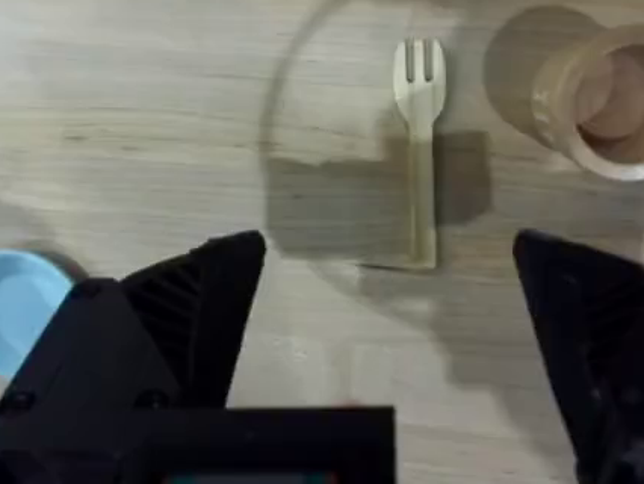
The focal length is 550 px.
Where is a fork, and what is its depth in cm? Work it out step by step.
Location: (417, 65)
Opposite edges: (419, 40), (419, 268)
Size in the image = 268 - 40 = 228 px
Actual size: about 11.3 cm
Depth = focal length * actual size / size in the image = 550 * 11.3 / 228 = 27.3 cm
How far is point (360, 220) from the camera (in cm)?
28.5
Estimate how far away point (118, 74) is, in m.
0.280
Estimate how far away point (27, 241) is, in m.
0.305
